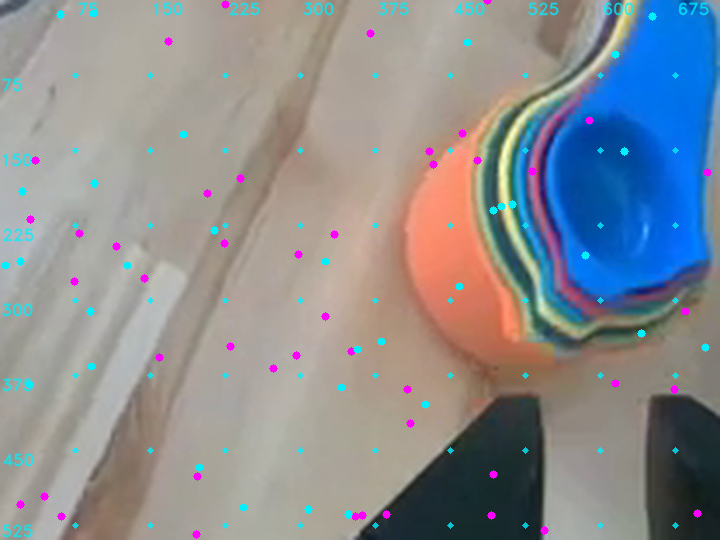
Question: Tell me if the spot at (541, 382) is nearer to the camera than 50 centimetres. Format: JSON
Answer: {"result": true}

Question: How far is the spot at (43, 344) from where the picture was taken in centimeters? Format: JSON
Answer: {"result_cm": 31}

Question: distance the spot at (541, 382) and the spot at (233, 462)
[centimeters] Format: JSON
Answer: {"result_cm": 11}

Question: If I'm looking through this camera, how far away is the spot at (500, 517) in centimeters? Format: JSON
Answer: {"result_cm": 8}

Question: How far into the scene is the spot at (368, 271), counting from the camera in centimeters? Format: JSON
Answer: {"result_cm": 36}

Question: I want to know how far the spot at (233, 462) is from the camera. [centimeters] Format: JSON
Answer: {"result_cm": 32}

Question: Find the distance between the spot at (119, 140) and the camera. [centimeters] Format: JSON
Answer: {"result_cm": 33}

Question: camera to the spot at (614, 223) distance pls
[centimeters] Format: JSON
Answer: {"result_cm": 32}

